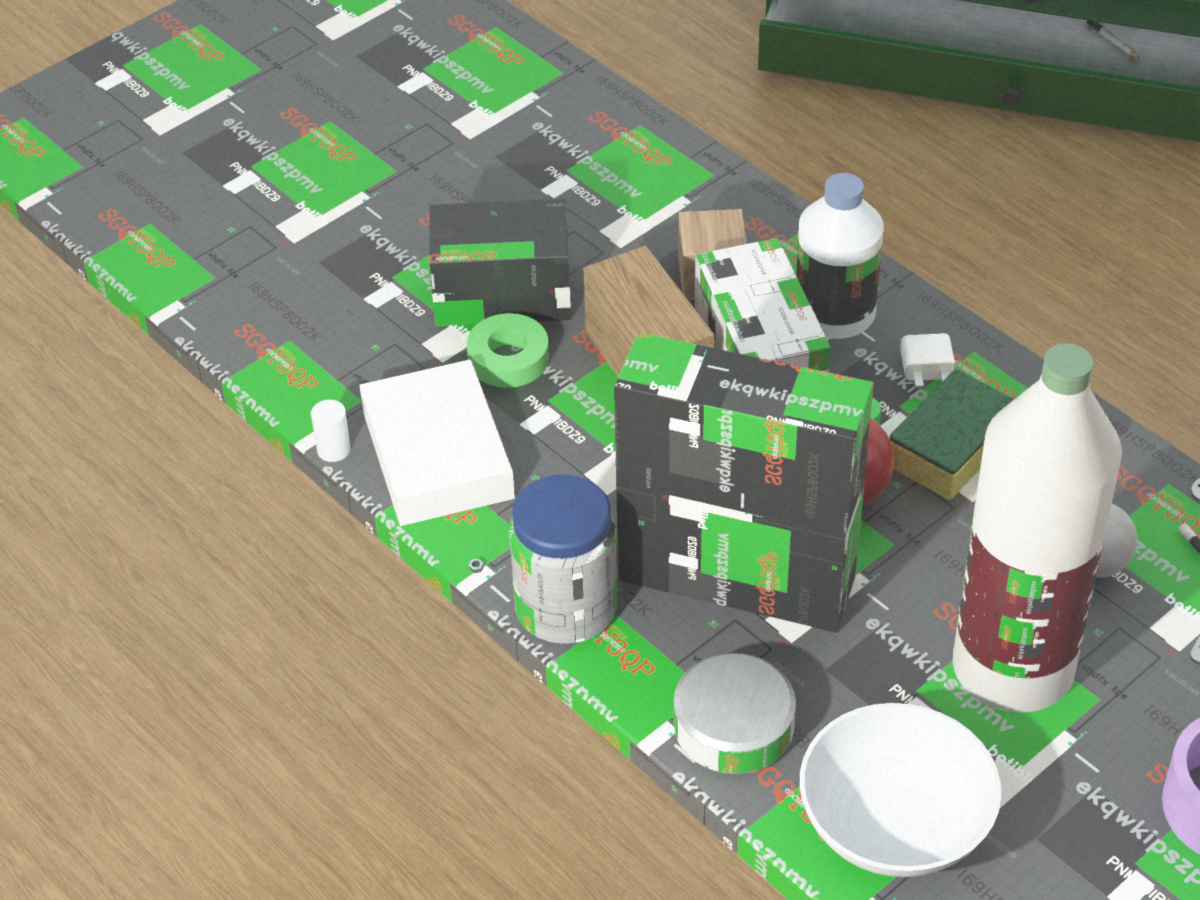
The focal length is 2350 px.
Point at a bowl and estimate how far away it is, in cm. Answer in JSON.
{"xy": [900, 789], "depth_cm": 162.3}
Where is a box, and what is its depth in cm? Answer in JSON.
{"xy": [499, 261], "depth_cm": 189.4}
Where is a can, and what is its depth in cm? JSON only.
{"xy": [734, 713], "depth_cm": 163.2}
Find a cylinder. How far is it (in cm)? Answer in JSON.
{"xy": [330, 430], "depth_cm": 181.9}
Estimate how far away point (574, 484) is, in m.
1.675
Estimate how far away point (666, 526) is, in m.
1.694
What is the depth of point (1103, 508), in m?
1.528
